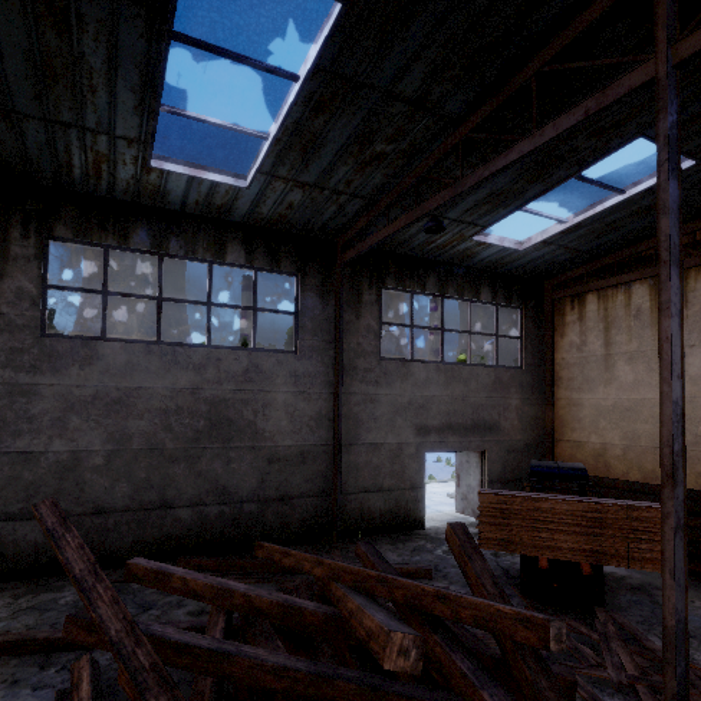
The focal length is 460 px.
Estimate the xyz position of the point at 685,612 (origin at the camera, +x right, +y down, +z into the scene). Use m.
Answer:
(3.53, 2.78, 4.79)

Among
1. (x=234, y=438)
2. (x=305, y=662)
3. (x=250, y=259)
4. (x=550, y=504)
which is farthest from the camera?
(x=250, y=259)

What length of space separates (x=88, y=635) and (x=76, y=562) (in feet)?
2.34

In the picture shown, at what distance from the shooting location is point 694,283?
12486 millimetres

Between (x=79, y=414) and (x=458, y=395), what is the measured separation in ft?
33.2

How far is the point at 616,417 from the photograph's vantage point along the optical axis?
13.8 meters

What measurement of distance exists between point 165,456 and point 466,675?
8065 mm

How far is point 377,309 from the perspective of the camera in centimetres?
1294

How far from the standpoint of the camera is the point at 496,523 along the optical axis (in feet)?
25.1

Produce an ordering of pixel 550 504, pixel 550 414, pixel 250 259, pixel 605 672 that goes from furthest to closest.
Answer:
1. pixel 550 414
2. pixel 250 259
3. pixel 550 504
4. pixel 605 672

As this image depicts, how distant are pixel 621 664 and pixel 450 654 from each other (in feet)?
12.0

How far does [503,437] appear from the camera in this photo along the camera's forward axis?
1474 cm

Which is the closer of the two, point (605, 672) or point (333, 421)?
point (605, 672)

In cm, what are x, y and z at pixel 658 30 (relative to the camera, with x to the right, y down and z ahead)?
(336, -347, 552)

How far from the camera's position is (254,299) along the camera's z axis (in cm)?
1134

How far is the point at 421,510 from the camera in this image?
13.0 meters

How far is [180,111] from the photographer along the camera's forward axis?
7.84 meters

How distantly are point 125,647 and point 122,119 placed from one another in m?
7.81

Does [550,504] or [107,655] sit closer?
[107,655]

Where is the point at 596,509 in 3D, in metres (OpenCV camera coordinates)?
(3.83, 2.50, 7.15)

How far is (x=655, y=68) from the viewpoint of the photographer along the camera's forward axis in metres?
5.50

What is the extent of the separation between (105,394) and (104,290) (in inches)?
87.1

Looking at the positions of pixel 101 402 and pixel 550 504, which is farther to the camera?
pixel 101 402
